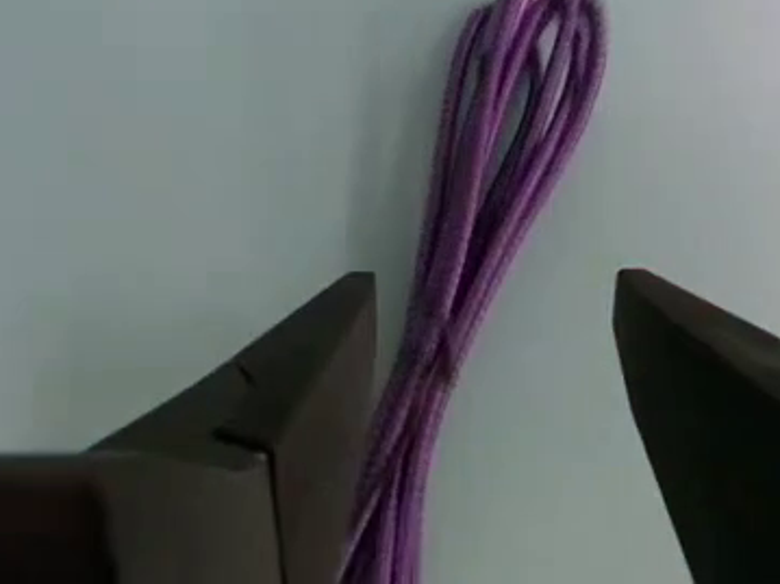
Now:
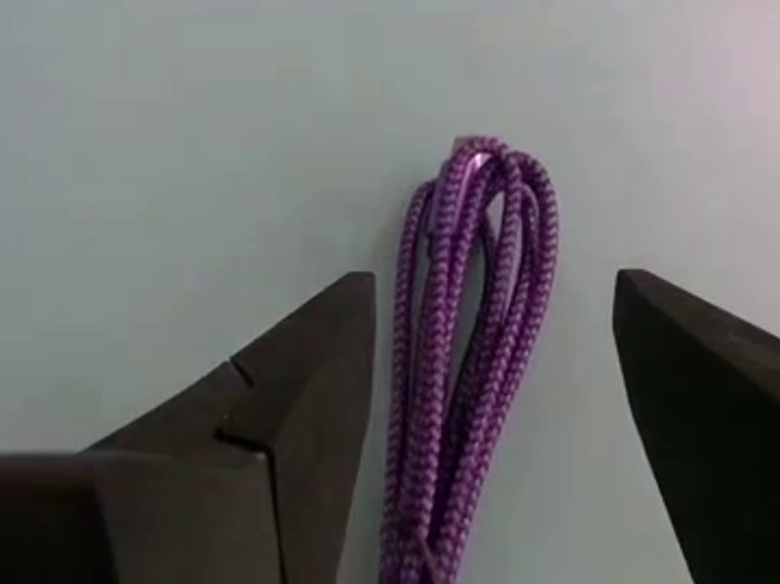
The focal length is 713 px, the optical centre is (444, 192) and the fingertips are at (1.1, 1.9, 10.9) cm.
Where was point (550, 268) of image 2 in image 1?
[593, 95]
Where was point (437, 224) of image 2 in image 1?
[490, 47]
